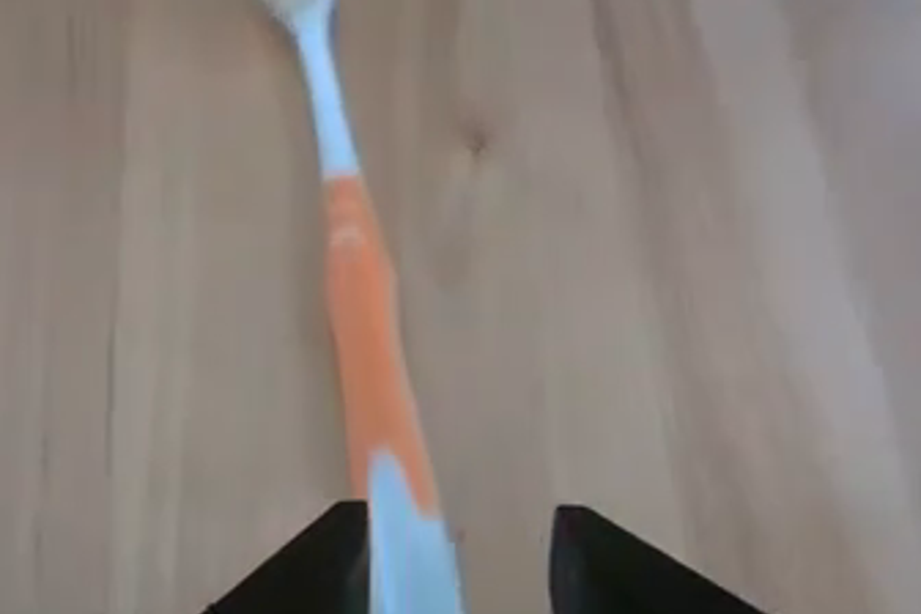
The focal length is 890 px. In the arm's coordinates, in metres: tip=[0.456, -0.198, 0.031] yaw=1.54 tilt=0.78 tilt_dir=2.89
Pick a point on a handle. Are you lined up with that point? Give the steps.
Handle: pixel (409, 601)
Going straight down, the gripper lands at: (406, 582)
Offset right in the picture ≈ 0.001 m
Offset up in the picture ≈ -0.003 m
Picture right, in the arm's axes = (cos(yaw), sin(yaw)) = (cos(1.54), sin(1.54)) = (0.031, 1.000)
Picture up, in the arm's axes = (-sin(yaw), cos(yaw)) = (-1.000, 0.031)
Move = offset right × picture right + offset up × picture up = 0.001 × (0.031, 1.000) + (-0.003) × (-1.000, 0.031) = (0.003, 0.001) m
Goal = tip + move = (0.456, -0.198) + (0.003, 0.001) = (0.459, -0.197) m
Distance to move = √(0.003² + 0.001²) = 0.003 m
Lined up (within 0.02 m)? 0.003 < 0.02, so yes
